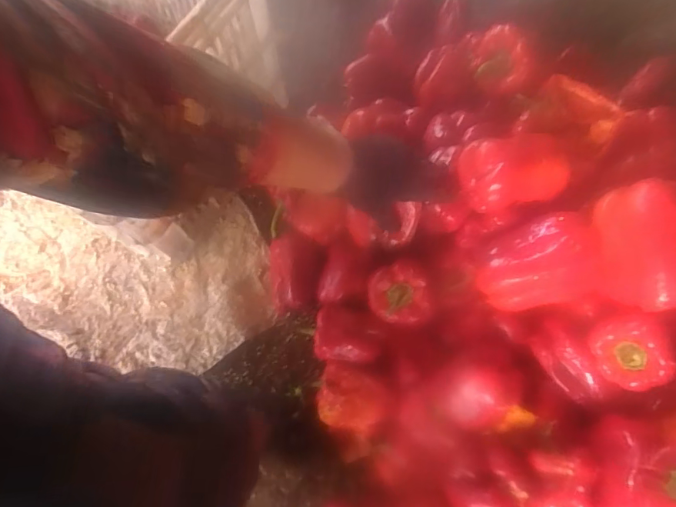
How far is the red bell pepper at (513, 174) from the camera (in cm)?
50.6
